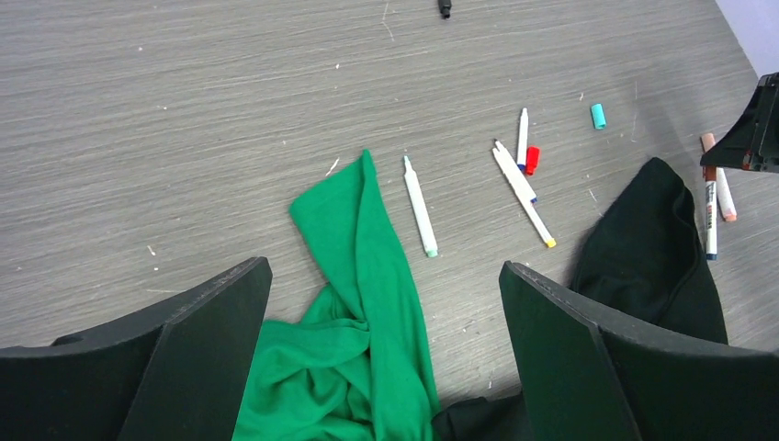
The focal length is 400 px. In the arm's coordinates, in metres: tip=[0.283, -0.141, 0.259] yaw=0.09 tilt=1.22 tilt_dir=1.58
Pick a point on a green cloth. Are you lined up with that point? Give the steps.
Green cloth: pixel (342, 386)
Spot straight below the gripper: (333, 320)
Gap right in the image ≈ 0.010 m
Gap up in the image ≈ -0.053 m
Image right, in the arm's axes = (cos(yaw), sin(yaw)) = (cos(0.09), sin(0.09)) = (0.996, 0.090)
Image up, in the arm's axes = (-sin(yaw), cos(yaw)) = (-0.090, 0.996)
Move = gap right × image right + gap up × image up = 0.010 × (0.996, 0.090) + (-0.053) × (-0.090, 0.996) = (0.015, -0.052) m
New position = tip + move = (0.283, -0.141) + (0.015, -0.052) = (0.298, -0.193) m
Length of the move = √(0.015² + (-0.052)²) = 0.054 m
Lined up (within 0.02 m)? 0.054 ≥ 0.02, so no
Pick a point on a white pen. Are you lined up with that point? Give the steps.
White pen: pixel (412, 183)
Spot straight below the gripper: (333, 320)
Gap right in the image ≈ 0.078 m
Gap up in the image ≈ 0.146 m
Image right, in the arm's axes = (cos(yaw), sin(yaw)) = (cos(0.09), sin(0.09)) = (0.996, 0.090)
Image up, in the arm's axes = (-sin(yaw), cos(yaw)) = (-0.090, 0.996)
Move = gap right × image right + gap up × image up = 0.078 × (0.996, 0.090) + 0.146 × (-0.090, 0.996) = (0.065, 0.152) m
New position = tip + move = (0.283, -0.141) + (0.065, 0.152) = (0.348, 0.011) m
Length of the move = √(0.065² + 0.152²) = 0.165 m
Lined up (within 0.02 m)? 0.165 ≥ 0.02, so no
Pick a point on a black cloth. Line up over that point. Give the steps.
Black cloth: pixel (642, 273)
Spot straight below the gripper: (333, 320)
Gap right in the image ≈ 0.343 m
Gap up in the image ≈ 0.059 m
Image right, in the arm's axes = (cos(yaw), sin(yaw)) = (cos(0.09), sin(0.09)) = (0.996, 0.090)
Image up, in the arm's axes = (-sin(yaw), cos(yaw)) = (-0.090, 0.996)
Move = gap right × image right + gap up × image up = 0.343 × (0.996, 0.090) + 0.059 × (-0.090, 0.996) = (0.336, 0.090) m
New position = tip + move = (0.283, -0.141) + (0.336, 0.090) = (0.619, -0.051) m
Length of the move = √(0.336² + 0.090²) = 0.348 m
Lined up to begin with (within 0.02 m)? 0.348 ≥ 0.02, so no
